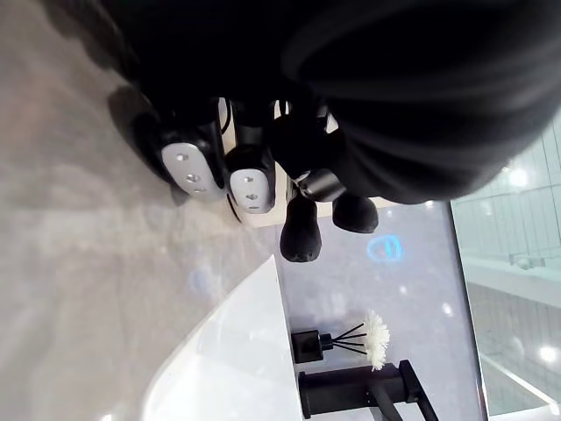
| direct distance the spot at pixel column 91, row 365–the spot at pixel column 83, row 114 (millimeters) | 61 |
| direct distance the spot at pixel column 232, row 168–the spot at pixel column 520, row 33 (millimeters) | 77 |
| direct distance the spot at pixel column 259, row 168–the spot at pixel column 158, row 265 (millimeters) | 51 |
| the spot at pixel column 97, row 34 distance from lens (millimeters) | 66 |
| depth to the spot at pixel column 91, row 365 (millimeters) | 63 |
| depth to the spot at pixel column 158, row 265 (millimeters) | 96 |
| the spot at pixel column 232, row 168 depth from viewpoint (millimeters) | 92 |
| the spot at pixel column 520, row 33 camera range (millimeters) | 36 |
